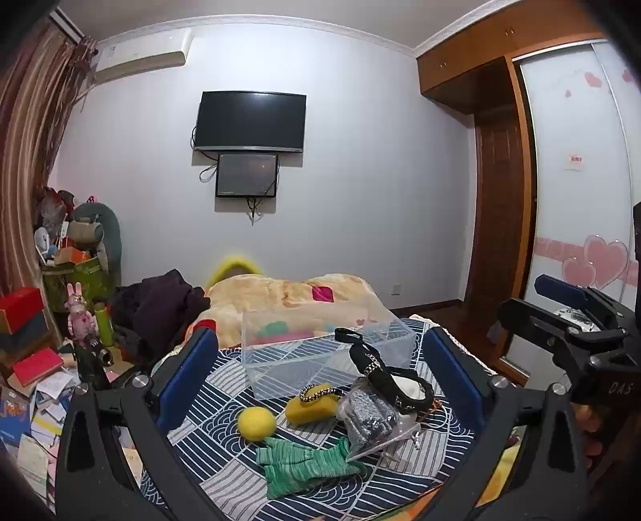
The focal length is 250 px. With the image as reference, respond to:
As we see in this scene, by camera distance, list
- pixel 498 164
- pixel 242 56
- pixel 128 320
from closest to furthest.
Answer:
pixel 128 320
pixel 242 56
pixel 498 164

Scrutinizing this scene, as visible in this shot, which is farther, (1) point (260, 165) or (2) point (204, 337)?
(1) point (260, 165)

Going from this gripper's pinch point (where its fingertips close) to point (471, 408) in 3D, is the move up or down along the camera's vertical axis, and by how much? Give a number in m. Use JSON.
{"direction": "down", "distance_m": 0.019}

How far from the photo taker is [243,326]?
0.379m

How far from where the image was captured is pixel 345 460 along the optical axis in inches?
7.54

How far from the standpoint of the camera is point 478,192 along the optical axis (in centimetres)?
201.8

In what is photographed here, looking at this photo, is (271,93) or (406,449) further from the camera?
(271,93)

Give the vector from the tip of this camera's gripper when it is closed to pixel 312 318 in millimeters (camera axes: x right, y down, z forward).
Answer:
(-17, 77, 332)

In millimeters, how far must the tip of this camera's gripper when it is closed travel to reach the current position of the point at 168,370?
82

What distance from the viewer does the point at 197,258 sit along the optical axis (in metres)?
1.521

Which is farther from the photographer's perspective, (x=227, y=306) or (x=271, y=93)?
(x=271, y=93)

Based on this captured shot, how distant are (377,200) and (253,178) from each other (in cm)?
94.1

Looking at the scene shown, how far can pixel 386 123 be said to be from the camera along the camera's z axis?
5.629 feet

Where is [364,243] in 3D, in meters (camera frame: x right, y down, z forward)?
(0.330, -0.128, 1.863)

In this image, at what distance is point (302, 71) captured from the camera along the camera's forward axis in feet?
4.727

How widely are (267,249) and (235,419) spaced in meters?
1.443

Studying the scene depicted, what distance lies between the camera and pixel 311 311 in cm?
45.7

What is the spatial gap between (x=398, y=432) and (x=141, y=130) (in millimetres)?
1980

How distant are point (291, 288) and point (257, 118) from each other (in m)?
1.165

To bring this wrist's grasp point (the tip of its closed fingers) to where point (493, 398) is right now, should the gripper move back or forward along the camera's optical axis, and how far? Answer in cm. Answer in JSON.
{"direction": "back", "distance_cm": 7.1}

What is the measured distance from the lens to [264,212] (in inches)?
62.97

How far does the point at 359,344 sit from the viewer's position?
0.287 metres

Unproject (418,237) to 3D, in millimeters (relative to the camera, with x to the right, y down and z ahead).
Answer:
(841, -197, 2012)

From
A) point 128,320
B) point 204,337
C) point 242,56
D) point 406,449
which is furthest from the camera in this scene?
point 242,56

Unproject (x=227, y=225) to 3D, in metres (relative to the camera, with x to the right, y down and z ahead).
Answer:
(-0.622, -0.230, 1.541)

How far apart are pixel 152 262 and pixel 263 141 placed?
1.114 metres

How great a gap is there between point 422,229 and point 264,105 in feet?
5.259
